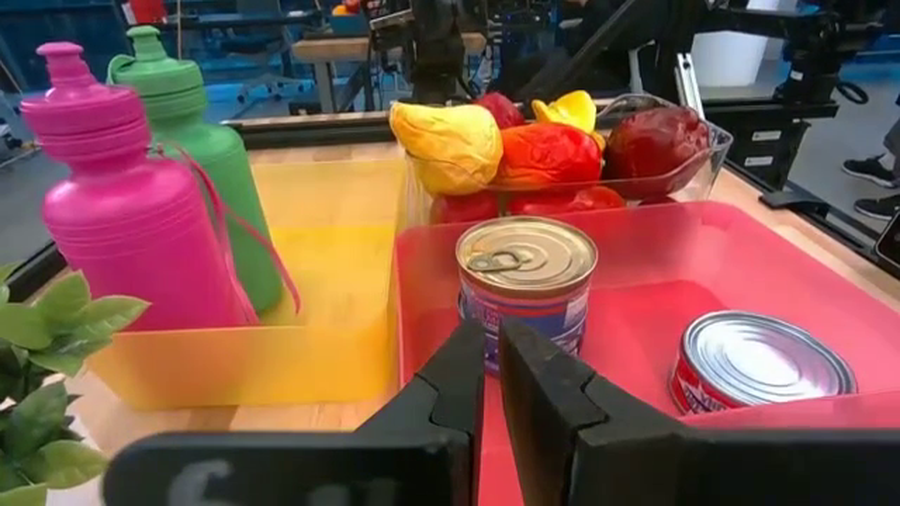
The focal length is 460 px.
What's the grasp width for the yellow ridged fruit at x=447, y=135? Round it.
roughly 0.07 m
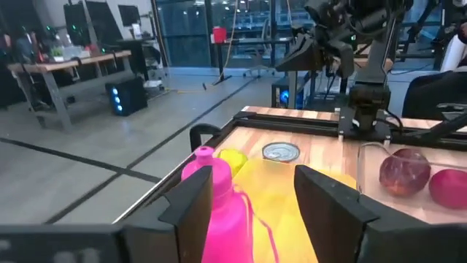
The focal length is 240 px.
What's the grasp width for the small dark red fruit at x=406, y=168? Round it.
roughly 0.08 m
